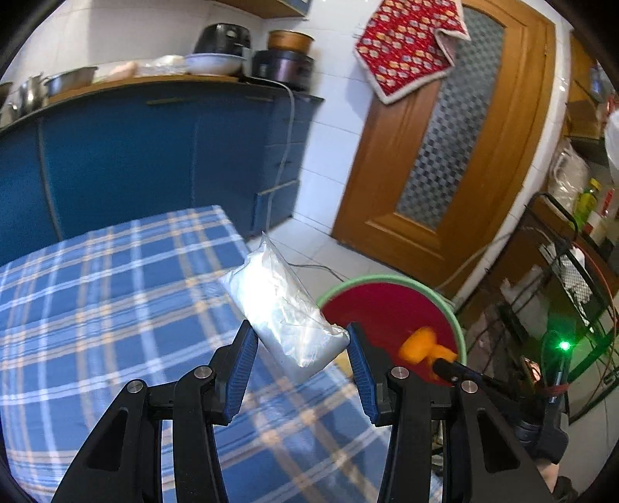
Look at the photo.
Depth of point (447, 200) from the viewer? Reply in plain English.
It's roughly 101.5 centimetres from the lens.
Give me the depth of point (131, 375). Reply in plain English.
Depth: 16.1 centimetres.
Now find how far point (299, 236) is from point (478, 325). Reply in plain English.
108.5 centimetres or so.
